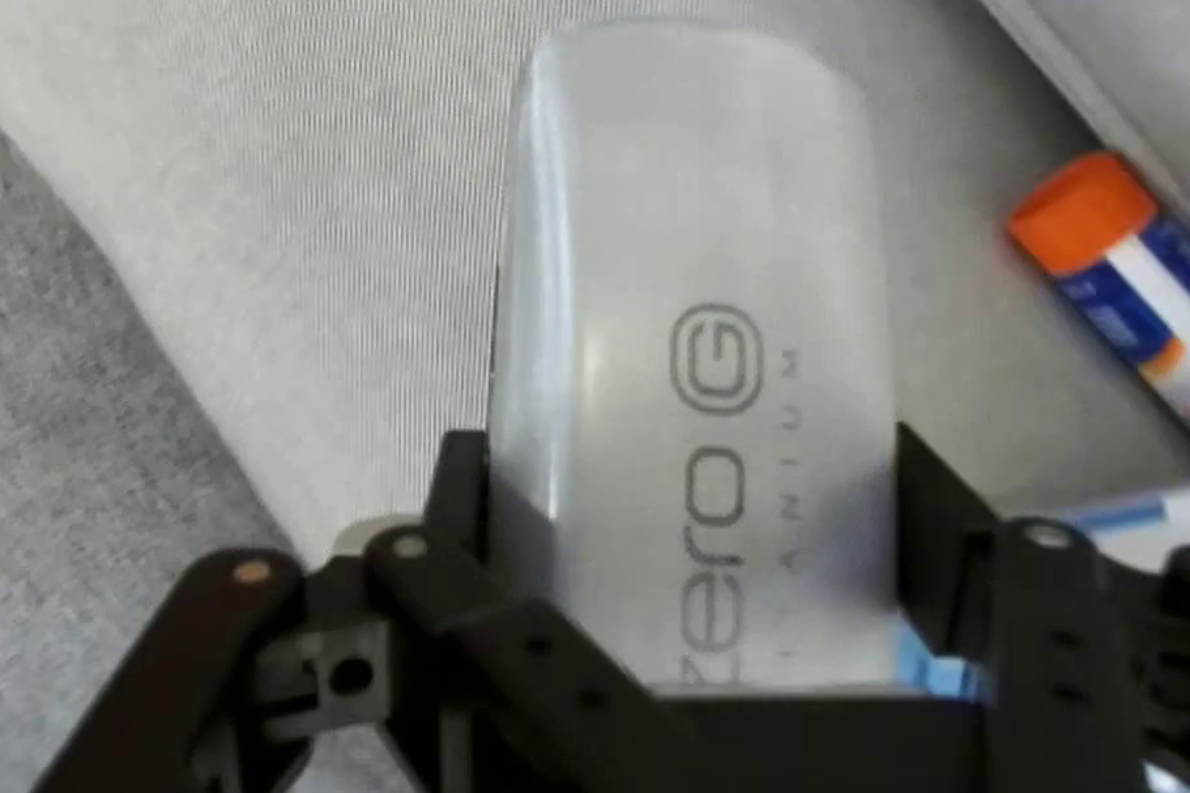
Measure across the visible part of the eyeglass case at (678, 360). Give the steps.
Physical size: about 6.4 cm
Edge pixels: (492, 369), (892, 351)
Apparent size = sqrt((892 - 492)^2 + (369 - 351)^2) = 400 px
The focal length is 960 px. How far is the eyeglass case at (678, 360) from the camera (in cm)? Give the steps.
Distance = focal length * physical size / apparent size = 960 * 6.4 / 400 = 15.4 cm
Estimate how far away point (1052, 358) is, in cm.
24.8
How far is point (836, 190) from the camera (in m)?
0.155
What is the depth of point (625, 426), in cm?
14.3
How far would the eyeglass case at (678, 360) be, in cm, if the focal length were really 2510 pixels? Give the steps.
Distance = focal length * physical size / apparent size = 2510 * 6.4 / 400 = 40.2 cm
